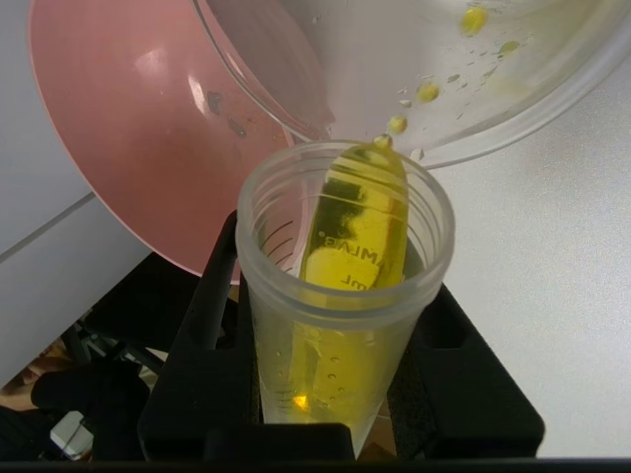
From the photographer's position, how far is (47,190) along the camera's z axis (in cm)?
31.5

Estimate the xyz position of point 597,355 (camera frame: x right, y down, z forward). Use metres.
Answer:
(0.147, 0.062, 0.235)

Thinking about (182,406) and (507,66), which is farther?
(507,66)

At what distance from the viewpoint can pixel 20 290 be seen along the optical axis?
1.209 feet

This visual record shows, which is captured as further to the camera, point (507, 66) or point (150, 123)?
point (150, 123)

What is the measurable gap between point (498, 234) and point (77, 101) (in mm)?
223

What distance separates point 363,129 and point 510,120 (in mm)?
68

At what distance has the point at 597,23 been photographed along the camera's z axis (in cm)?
14.9

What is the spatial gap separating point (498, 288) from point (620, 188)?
80 millimetres

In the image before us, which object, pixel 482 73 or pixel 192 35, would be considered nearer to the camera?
pixel 482 73

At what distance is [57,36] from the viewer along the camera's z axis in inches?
6.94

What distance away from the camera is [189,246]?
23.1cm

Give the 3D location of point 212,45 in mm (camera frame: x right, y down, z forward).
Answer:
(-51, -95, 205)

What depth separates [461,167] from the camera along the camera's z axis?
0.206 meters

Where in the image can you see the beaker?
(453, 86)

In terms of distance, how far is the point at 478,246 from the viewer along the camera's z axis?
9.00 inches

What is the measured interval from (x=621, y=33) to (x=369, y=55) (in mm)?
91

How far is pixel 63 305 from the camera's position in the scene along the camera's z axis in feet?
1.638
